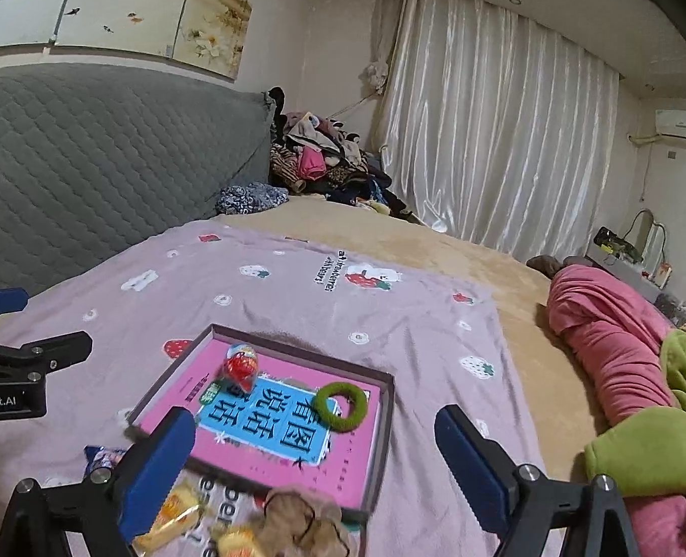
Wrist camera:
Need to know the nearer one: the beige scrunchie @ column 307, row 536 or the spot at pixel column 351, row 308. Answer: beige scrunchie @ column 307, row 536
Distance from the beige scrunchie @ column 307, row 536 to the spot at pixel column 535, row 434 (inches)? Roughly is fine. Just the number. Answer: 16
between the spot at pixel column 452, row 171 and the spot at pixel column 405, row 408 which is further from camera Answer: spot at pixel column 452, row 171
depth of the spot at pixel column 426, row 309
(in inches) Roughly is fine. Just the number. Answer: 28
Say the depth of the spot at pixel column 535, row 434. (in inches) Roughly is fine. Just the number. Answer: 16
